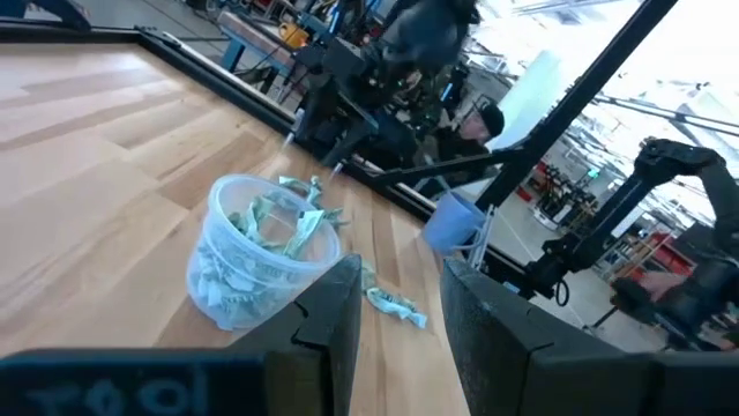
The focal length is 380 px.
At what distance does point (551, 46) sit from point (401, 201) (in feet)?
13.80

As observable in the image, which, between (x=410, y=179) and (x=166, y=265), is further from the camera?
(x=410, y=179)

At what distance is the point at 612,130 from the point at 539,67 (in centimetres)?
149.0

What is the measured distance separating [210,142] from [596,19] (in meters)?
4.75

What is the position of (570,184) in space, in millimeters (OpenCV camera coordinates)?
(2230, -311, 4165)

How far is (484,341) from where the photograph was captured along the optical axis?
3.28 inches

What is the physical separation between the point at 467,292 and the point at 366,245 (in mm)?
458

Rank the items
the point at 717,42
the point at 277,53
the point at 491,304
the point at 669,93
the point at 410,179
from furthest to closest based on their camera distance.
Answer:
the point at 669,93
the point at 717,42
the point at 277,53
the point at 410,179
the point at 491,304

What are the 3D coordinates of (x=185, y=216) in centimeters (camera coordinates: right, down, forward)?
(-18.2, 0.4, 36.3)

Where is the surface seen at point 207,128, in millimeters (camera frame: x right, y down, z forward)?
(-242, -122, 547)

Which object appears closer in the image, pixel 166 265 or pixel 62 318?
pixel 62 318

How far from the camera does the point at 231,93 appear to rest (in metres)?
0.69

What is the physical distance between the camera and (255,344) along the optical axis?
0.195 ft

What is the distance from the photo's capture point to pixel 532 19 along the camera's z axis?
4.12m

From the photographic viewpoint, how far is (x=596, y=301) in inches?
136.46

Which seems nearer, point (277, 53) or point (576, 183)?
point (277, 53)

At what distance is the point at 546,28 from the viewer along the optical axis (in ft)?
13.46

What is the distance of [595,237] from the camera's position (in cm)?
77.4

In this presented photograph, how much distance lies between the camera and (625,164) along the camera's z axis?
4.15 metres

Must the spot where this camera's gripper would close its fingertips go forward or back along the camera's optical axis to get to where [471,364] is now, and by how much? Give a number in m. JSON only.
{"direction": "back", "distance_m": 0.019}

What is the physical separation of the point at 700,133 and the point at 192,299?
17.189ft

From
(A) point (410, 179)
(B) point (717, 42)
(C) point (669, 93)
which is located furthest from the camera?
(C) point (669, 93)

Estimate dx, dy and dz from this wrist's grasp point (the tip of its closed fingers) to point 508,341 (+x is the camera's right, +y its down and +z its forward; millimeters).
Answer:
(16, 5, -39)

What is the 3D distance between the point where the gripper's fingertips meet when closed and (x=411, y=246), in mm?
539

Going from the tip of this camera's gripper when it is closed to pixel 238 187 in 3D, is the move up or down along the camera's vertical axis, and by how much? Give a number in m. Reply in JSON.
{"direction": "up", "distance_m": 0.038}

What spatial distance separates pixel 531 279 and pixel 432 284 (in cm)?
42.5

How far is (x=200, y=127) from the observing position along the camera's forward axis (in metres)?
0.54
